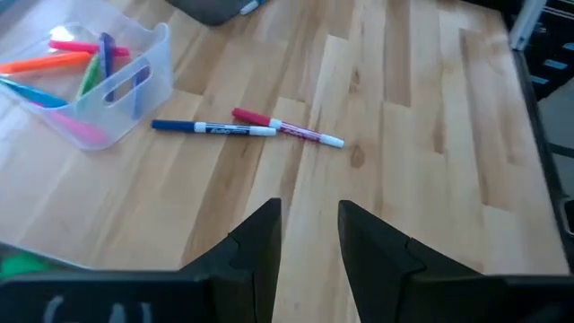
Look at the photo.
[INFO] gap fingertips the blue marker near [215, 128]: 23.8cm
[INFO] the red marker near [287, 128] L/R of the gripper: left
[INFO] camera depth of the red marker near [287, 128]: 34.0cm
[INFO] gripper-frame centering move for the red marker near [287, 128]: 1.3cm to the left, 2.2cm down
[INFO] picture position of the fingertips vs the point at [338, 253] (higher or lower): higher
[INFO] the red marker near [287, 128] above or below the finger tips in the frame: above
